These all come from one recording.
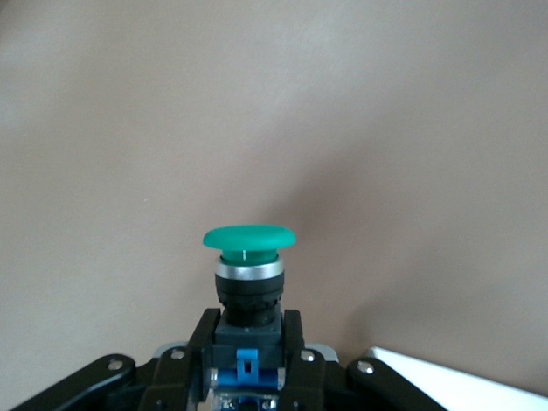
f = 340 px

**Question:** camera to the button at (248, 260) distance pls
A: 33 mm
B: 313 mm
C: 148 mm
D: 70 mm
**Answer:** C: 148 mm

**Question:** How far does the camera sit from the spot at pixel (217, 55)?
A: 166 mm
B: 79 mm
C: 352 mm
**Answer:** C: 352 mm

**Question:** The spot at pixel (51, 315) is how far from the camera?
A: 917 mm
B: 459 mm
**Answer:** B: 459 mm

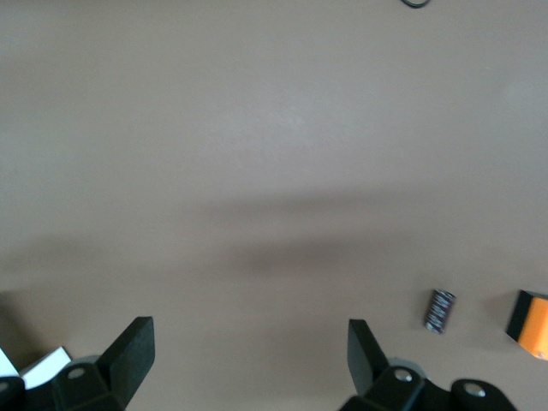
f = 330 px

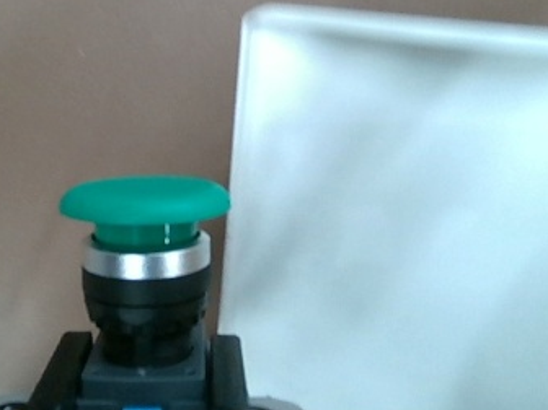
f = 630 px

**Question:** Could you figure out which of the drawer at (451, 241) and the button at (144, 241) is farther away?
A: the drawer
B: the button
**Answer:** A: the drawer

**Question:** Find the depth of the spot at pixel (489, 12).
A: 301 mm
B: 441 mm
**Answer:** A: 301 mm

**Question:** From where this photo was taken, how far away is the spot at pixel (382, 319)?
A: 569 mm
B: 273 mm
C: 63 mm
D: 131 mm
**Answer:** B: 273 mm

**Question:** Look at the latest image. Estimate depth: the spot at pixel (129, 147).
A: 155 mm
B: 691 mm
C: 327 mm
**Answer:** C: 327 mm

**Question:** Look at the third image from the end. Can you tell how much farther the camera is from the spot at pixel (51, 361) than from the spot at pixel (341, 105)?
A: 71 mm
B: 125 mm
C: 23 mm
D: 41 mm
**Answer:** B: 125 mm

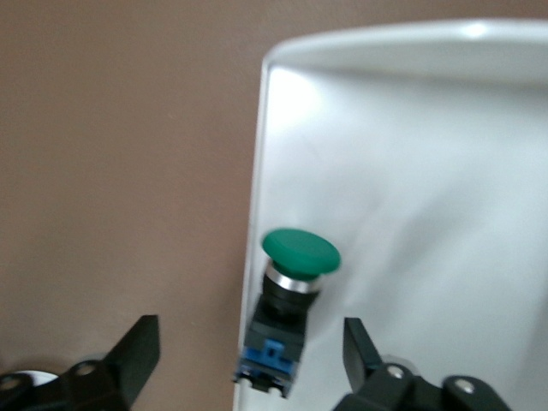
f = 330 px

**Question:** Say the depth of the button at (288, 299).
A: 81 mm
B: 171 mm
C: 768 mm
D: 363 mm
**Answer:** B: 171 mm

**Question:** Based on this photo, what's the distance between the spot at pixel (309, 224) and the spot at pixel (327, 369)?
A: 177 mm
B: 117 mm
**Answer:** B: 117 mm

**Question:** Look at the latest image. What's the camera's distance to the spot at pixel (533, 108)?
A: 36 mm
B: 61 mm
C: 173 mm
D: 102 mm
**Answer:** C: 173 mm

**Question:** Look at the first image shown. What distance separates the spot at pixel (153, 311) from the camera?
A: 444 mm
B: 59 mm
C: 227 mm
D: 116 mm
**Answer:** A: 444 mm

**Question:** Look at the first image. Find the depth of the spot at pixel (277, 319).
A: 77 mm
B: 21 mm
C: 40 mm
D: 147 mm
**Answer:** D: 147 mm

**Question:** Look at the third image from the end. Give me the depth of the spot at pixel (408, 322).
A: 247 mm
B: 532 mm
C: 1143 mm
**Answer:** B: 532 mm

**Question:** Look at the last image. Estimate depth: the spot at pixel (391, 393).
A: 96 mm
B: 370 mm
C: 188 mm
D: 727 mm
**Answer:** A: 96 mm

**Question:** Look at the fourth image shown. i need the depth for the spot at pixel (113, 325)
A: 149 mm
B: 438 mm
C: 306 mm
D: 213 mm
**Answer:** C: 306 mm

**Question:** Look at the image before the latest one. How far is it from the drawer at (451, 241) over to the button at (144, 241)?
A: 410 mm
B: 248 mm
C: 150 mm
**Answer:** C: 150 mm

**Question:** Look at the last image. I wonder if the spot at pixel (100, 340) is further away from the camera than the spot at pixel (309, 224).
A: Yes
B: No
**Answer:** A: Yes

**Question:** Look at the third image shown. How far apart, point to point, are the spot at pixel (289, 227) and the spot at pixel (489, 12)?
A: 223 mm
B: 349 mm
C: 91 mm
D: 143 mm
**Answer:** D: 143 mm

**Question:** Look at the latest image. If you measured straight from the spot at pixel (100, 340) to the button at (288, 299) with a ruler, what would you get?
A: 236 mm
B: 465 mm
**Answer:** A: 236 mm

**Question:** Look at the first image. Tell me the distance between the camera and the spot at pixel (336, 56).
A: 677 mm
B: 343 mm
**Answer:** B: 343 mm

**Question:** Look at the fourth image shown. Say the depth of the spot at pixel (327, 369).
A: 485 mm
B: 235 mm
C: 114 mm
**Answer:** B: 235 mm

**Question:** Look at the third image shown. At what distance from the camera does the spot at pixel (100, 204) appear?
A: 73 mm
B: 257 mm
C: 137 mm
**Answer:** C: 137 mm

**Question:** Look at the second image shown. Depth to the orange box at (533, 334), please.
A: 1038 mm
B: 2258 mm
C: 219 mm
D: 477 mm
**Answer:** D: 477 mm

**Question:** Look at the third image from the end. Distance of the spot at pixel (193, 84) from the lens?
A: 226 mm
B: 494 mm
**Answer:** B: 494 mm

